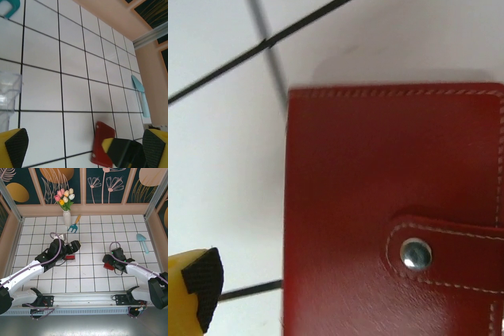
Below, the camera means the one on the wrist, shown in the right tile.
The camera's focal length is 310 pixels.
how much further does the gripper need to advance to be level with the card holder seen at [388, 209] Around 0.6 in forward.
